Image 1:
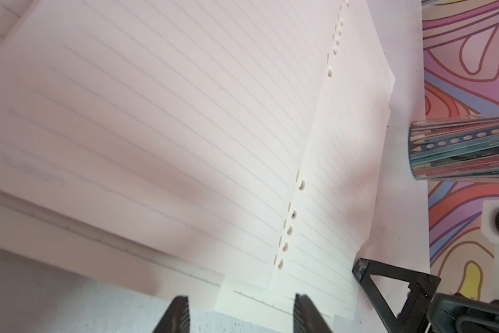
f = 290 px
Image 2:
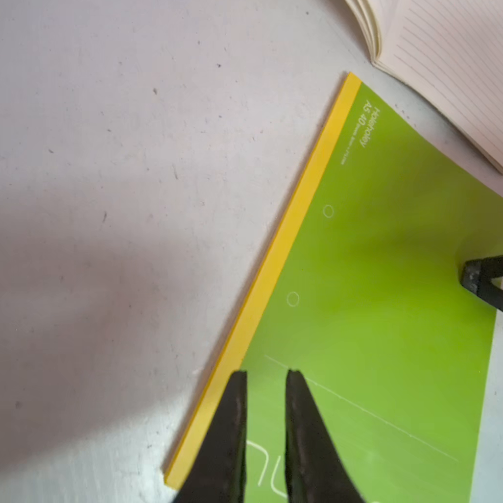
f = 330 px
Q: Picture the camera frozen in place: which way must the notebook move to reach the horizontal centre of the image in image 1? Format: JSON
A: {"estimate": "right"}
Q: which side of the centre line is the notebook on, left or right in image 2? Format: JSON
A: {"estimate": "right"}
